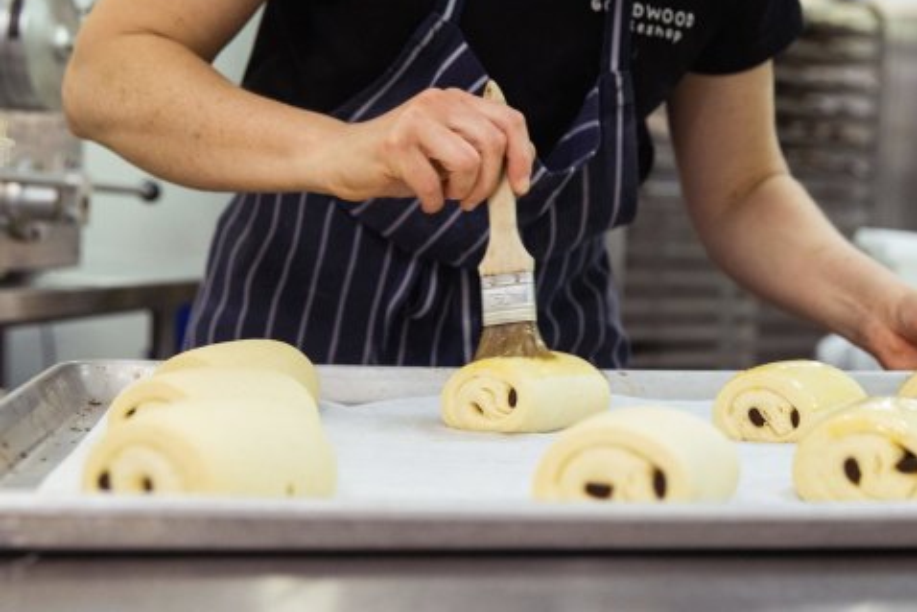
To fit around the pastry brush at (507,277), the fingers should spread 4 centimetres.
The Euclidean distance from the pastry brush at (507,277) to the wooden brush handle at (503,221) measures 5 centimetres.
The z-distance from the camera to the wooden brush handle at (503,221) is 128 centimetres.
